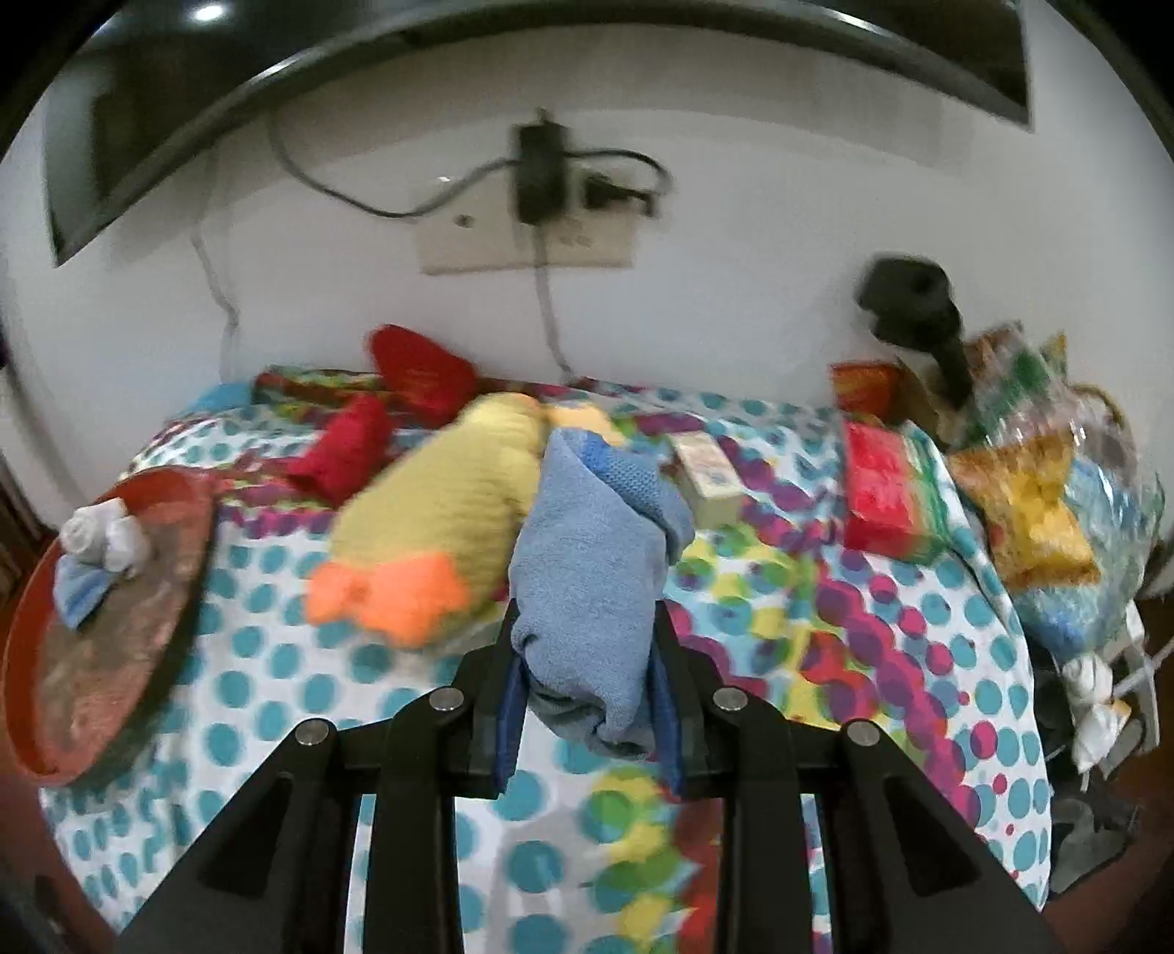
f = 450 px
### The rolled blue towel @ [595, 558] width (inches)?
Approximately 1.4 inches

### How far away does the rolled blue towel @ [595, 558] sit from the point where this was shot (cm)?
Approximately 10.1 centimeters

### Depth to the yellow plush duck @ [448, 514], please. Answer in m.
Approximately 0.194 meters

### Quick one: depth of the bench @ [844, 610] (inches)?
Approximately 8.8 inches

